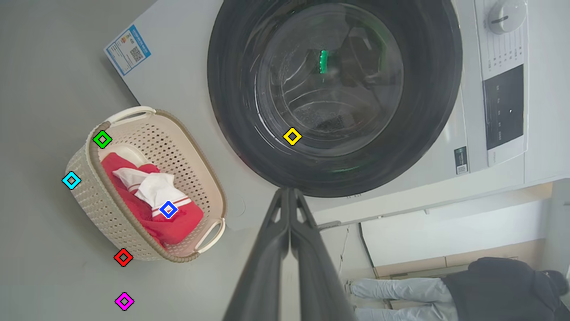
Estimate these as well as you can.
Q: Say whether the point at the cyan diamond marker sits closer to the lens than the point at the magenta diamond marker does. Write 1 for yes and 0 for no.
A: 1
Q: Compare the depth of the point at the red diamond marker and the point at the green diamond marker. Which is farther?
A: The point at the red diamond marker
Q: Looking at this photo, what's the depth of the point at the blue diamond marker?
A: 413 mm
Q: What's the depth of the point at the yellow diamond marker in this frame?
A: 513 mm
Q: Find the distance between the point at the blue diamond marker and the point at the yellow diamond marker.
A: 300 mm
